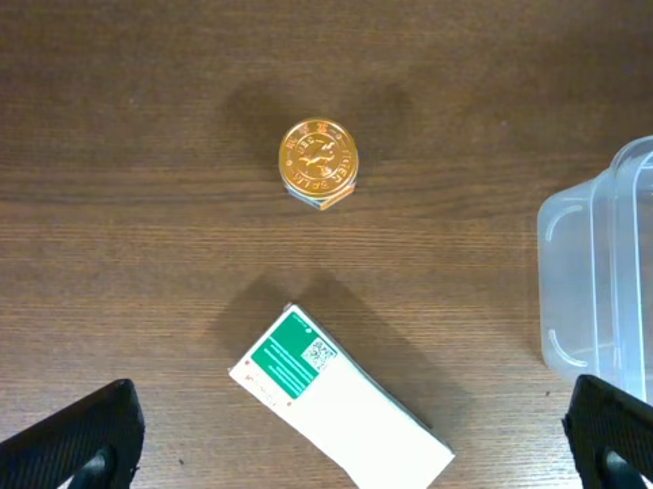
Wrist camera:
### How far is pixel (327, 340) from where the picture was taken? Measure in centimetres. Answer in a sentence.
The range from the camera to pixel (327, 340) is 23.6cm.

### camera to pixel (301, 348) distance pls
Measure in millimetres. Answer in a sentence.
Pixel (301, 348) has a depth from the camera of 235mm.

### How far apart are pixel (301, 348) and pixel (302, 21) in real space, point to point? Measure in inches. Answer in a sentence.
The vector from pixel (301, 348) to pixel (302, 21) has a length of 7.8in.

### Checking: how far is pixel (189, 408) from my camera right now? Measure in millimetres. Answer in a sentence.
Pixel (189, 408) appears at a camera distance of 266mm.

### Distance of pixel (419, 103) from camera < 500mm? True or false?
True

